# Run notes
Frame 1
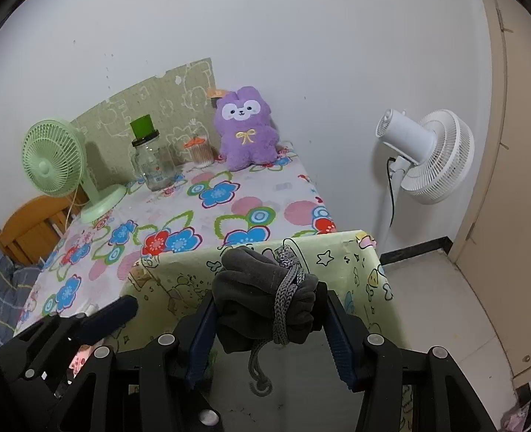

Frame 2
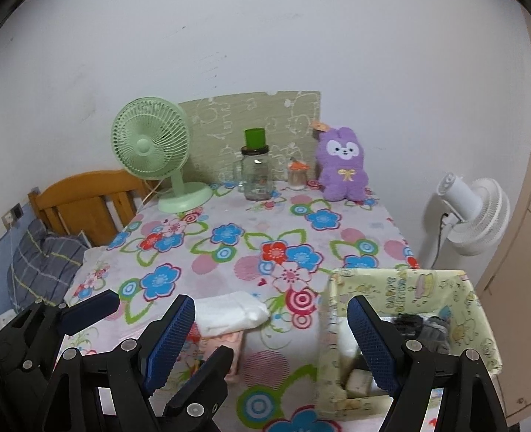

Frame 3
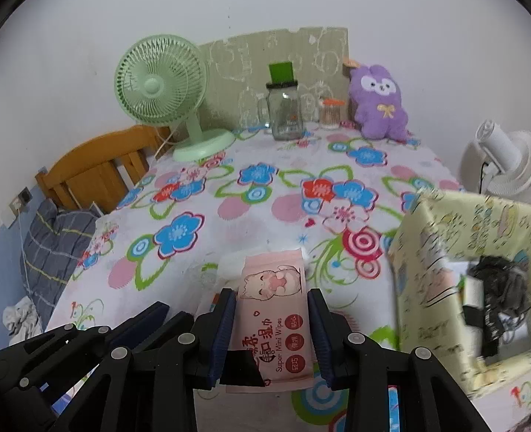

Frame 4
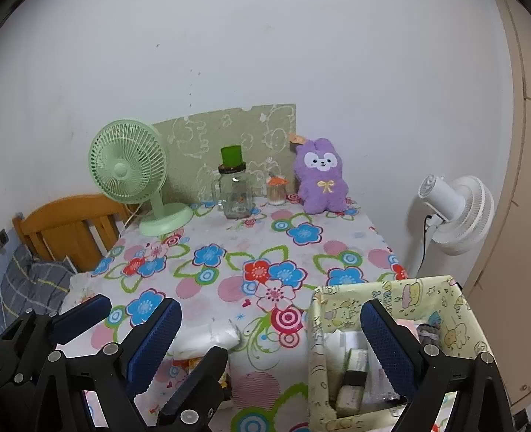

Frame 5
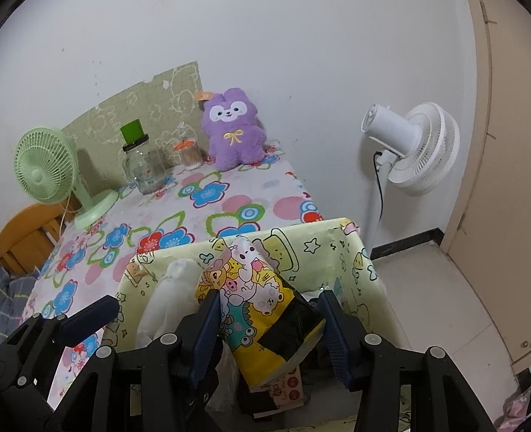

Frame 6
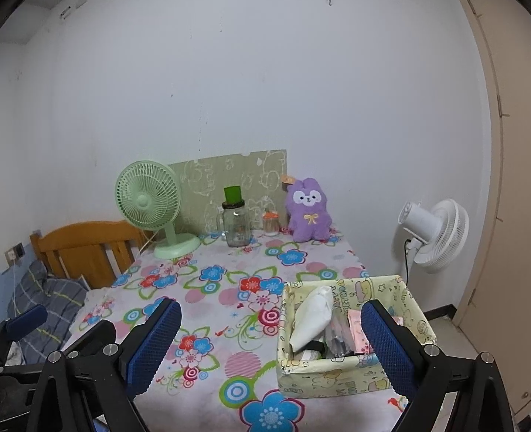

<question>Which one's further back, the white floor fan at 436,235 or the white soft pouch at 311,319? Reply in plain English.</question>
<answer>Of the white floor fan at 436,235 and the white soft pouch at 311,319, the more distant from the viewpoint is the white floor fan.</answer>
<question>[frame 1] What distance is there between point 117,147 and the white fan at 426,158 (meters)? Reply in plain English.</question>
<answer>In the real scene, point 117,147 and the white fan at 426,158 are separated by 0.878 meters, point to point.</answer>
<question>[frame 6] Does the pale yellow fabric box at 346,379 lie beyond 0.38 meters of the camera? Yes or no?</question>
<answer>no</answer>
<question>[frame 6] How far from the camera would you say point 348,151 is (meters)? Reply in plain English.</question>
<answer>The estimated depth of point 348,151 from the camera is 0.762 meters.</answer>
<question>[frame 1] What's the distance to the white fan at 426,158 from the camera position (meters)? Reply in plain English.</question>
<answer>The distance from the camera to the white fan at 426,158 comes out to 0.475 meters.</answer>
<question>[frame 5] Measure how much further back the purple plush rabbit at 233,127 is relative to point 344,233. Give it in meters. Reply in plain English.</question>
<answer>Taking point 344,233 as the reference, the purple plush rabbit at 233,127 is farther away by 0.326 meters.</answer>
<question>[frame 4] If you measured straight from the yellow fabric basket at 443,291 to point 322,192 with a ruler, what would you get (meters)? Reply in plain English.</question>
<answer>Between the yellow fabric basket at 443,291 and point 322,192, the distance is 0.392 meters.</answer>
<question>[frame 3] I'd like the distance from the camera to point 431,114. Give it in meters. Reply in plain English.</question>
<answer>Point 431,114 appears at a camera distance of 0.512 meters.</answer>
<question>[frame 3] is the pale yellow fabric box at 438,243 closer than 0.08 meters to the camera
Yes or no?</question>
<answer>no</answer>
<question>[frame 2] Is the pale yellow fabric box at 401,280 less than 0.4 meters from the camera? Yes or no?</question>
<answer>yes</answer>
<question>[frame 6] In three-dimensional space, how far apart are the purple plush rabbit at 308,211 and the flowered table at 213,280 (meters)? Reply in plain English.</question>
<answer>Taking depth into account, the purple plush rabbit at 308,211 and the flowered table at 213,280 are 0.356 meters apart.</answer>
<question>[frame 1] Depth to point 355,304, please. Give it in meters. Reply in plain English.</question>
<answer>Point 355,304 appears at a camera distance of 0.158 meters.</answer>
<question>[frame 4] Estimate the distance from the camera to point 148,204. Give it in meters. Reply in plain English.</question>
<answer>The z-distance from the camera to point 148,204 is 0.733 meters.</answer>
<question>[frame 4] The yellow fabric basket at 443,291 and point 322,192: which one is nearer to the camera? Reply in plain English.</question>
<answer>Of the yellow fabric basket at 443,291 and point 322,192, the shallower in depth is the yellow fabric basket at 443,291.</answer>
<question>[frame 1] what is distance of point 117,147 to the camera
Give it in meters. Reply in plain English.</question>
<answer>From the lens, point 117,147 is about 0.576 meters away.</answer>
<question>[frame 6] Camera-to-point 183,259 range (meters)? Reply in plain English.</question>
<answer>Point 183,259 lies at roughly 0.670 meters from the camera.</answer>
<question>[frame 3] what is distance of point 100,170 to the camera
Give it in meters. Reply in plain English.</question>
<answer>The z-distance from the camera to point 100,170 is 0.741 meters.</answer>
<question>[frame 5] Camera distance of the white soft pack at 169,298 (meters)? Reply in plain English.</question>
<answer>The white soft pack at 169,298 sits 0.135 meters from the camera.</answer>
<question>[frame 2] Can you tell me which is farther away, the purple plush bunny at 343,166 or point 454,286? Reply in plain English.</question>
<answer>Of the purple plush bunny at 343,166 and point 454,286, the one sitting further away is the purple plush bunny at 343,166.</answer>
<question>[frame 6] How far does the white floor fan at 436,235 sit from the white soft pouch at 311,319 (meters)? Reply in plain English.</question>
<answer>Measured in 3D, the distance from the white soft pouch at 311,319 to the white floor fan at 436,235 is 0.662 meters.</answer>
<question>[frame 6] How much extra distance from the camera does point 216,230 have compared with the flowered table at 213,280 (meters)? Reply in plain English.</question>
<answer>Behind the flowered table at 213,280, at a greater camera distance, sits point 216,230, by 0.311 meters.</answer>
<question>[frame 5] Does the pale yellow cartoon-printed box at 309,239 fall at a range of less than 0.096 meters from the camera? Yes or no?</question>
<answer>no</answer>
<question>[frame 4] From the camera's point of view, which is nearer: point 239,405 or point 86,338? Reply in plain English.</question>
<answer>Between point 239,405 and point 86,338, the one that comes first in depth is point 239,405.</answer>
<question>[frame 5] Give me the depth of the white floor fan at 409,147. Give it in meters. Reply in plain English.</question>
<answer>The distance between the lens and the white floor fan at 409,147 is 0.499 meters.</answer>
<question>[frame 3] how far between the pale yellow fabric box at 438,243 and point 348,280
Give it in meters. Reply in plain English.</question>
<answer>The vector from the pale yellow fabric box at 438,243 to point 348,280 has a length of 0.118 meters.</answer>
